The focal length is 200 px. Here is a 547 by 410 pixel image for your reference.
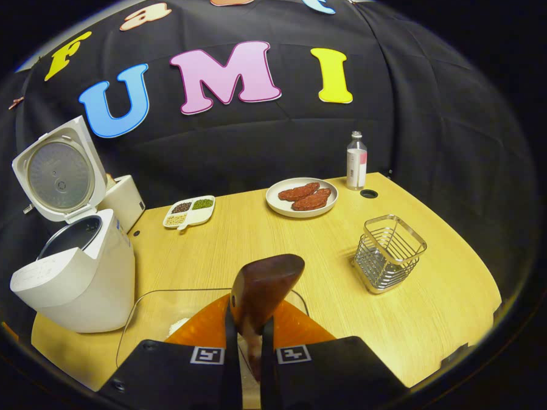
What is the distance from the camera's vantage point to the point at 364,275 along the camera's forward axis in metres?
0.28

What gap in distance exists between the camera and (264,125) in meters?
0.65

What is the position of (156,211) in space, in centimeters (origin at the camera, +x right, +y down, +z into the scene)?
(-41.8, 2.7, 60.9)

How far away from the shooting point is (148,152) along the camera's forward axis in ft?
1.94

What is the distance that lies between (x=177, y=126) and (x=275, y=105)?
14.10 inches

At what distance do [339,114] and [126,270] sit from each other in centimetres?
88.5

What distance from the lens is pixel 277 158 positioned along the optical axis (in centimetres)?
72.9

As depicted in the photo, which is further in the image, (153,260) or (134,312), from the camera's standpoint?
(153,260)

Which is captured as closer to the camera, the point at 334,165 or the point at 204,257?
the point at 204,257

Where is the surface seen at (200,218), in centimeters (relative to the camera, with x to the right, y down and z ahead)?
(-20.0, 4.1, 51.0)

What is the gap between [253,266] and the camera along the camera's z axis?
8.2cm

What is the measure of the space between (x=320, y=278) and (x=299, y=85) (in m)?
0.70

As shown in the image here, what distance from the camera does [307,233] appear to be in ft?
1.40

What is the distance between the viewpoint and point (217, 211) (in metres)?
0.56

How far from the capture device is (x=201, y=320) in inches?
3.36

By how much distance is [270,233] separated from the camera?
1.445 ft

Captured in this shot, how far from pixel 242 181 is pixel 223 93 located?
38.9 centimetres

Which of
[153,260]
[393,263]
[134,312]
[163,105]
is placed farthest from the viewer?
[163,105]

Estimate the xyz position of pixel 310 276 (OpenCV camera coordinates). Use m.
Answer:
(0.068, 0.140, 0.316)

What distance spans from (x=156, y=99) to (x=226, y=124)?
28.4 centimetres

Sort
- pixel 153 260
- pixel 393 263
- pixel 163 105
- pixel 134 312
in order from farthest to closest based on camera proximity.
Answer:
1. pixel 163 105
2. pixel 153 260
3. pixel 134 312
4. pixel 393 263

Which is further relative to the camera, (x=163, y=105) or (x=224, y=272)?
(x=163, y=105)

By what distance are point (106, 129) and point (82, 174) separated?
38.4 cm
